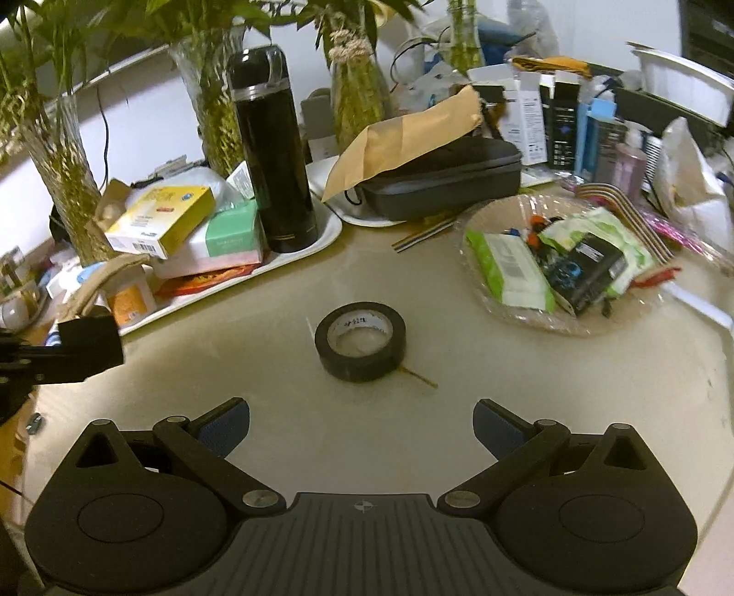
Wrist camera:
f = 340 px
### Estimate how far pixel (148, 361) lies from pixel (440, 256) in the physical scene. Give it in cm.
roughly 32.6 cm

### distance pixel (442, 362) and pixel (266, 300)
Give it in cm.
roughly 18.6 cm

### Find a beige table and give the pixel. If it isn't there, say "missing".
(527, 390)

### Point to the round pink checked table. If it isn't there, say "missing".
missing

